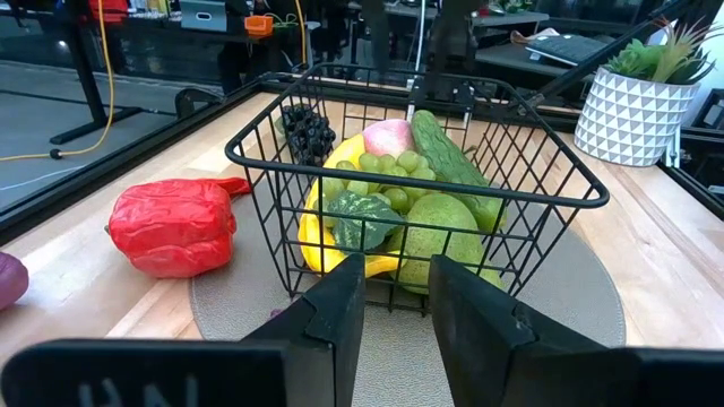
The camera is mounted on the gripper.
> If a strip of tape covers one side edge of the picture far enough to hide the banana but not the cucumber, which edge is it on: left or right?
left
> If the cucumber and the red pepper @ 171,226 exchange spots in this image, where does the red pepper @ 171,226 sit relative to the cucumber, right or left?
right
> Along the image's horizontal, which way should someone push the banana to move it toward the red pepper @ 171,226, left or right?
left
> Working up from the photo's lower edge, would the cucumber be met later than the red pepper @ 171,226?
yes
